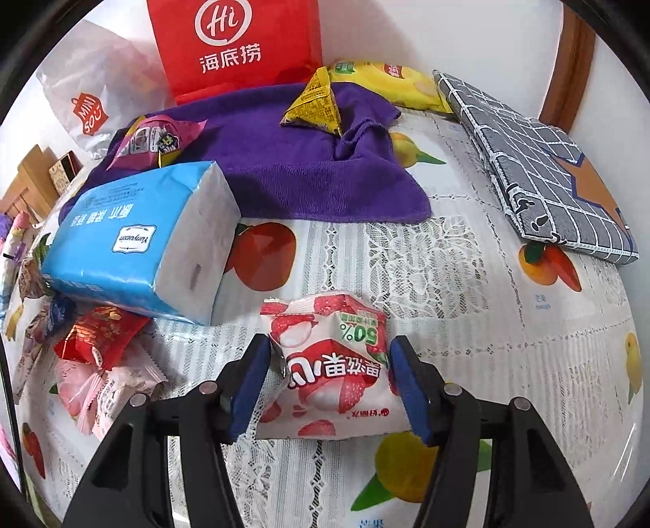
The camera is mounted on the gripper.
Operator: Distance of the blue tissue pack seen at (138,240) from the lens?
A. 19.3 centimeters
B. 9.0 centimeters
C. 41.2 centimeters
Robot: B
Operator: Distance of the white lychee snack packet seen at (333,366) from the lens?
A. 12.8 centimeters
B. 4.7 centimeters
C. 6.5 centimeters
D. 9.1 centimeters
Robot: D
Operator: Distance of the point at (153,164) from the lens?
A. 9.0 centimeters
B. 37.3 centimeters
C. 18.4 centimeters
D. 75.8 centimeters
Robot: C
